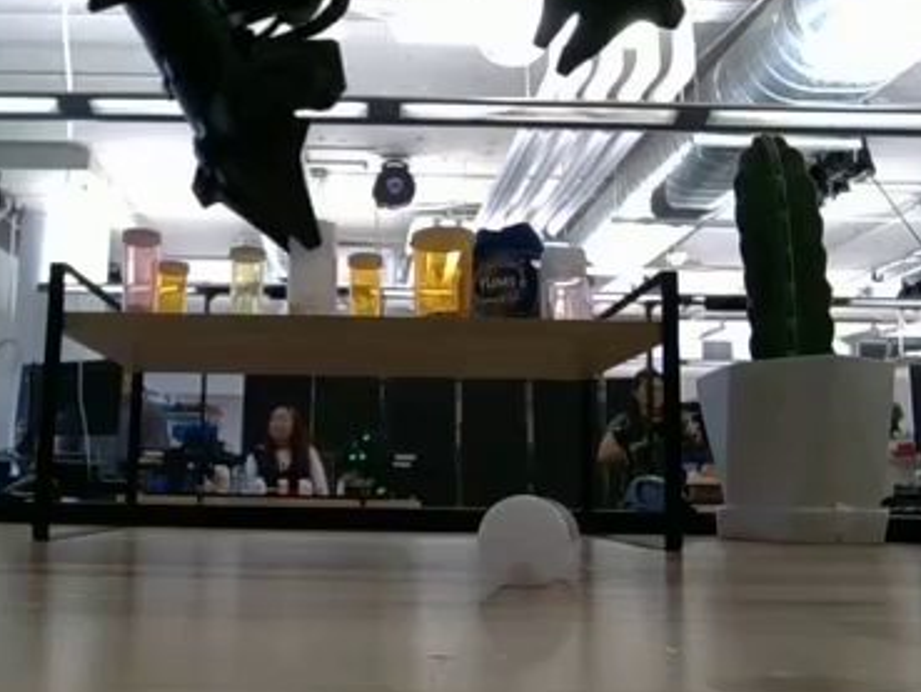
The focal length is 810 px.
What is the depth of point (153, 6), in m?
0.515
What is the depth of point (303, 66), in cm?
46.5
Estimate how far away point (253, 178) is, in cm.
51.8
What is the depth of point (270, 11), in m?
0.563
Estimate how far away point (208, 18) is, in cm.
51.8
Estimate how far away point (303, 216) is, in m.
0.537
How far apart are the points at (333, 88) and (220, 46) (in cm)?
8.1
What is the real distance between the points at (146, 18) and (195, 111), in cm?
6.5
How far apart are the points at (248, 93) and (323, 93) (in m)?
0.120
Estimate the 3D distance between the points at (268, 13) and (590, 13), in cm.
22.8
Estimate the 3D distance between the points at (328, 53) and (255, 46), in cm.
4.9
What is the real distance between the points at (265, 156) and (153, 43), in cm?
10.3
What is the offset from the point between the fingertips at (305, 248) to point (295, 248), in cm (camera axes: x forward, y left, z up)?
1.1, 0.8, 0.2
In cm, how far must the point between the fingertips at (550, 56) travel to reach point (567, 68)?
1.9
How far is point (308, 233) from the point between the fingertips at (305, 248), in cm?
1.9
